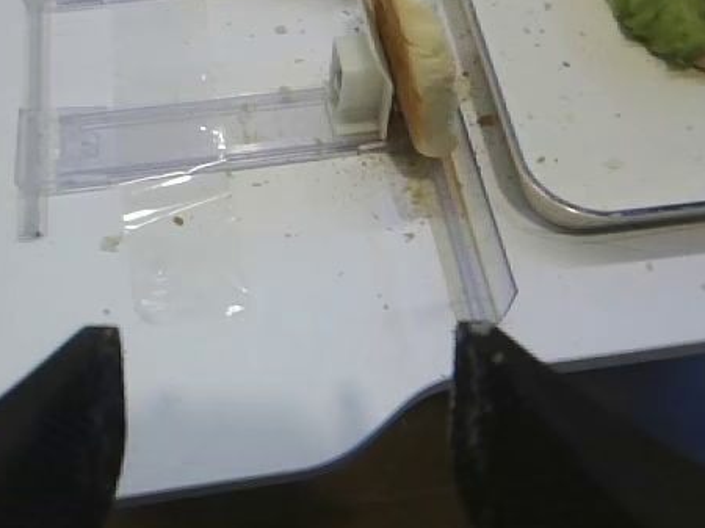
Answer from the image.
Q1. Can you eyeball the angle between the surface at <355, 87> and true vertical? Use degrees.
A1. ~0 deg

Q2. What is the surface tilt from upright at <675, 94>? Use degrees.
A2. ~89 deg

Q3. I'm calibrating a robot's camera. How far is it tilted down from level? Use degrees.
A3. ~65 deg

